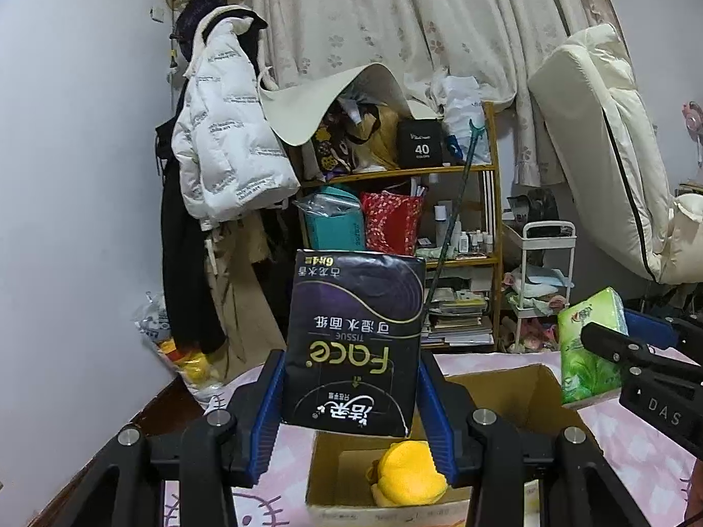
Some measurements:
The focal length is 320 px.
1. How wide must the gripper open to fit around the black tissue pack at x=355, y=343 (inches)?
Approximately 1.8 inches
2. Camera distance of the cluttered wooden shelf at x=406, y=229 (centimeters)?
Approximately 104.8 centimeters
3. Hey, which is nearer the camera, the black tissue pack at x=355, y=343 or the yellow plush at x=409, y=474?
The black tissue pack
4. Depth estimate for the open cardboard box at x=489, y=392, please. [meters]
Approximately 0.305 meters
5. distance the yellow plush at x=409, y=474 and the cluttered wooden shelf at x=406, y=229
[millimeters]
Approximately 873 millimeters
